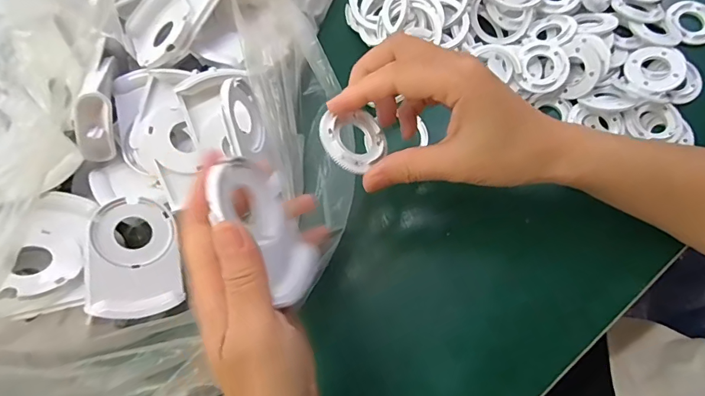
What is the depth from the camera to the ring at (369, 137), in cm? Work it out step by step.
Edges: (320, 142), (387, 142)
True size across the view ≈ 4.0 cm
Apparent size = 387 - 320 = 67 px
Focal length ≈ 440 px
Distance = focal length × true size / apparent size = 440 × 4.0 / 67 = 26.3 cm
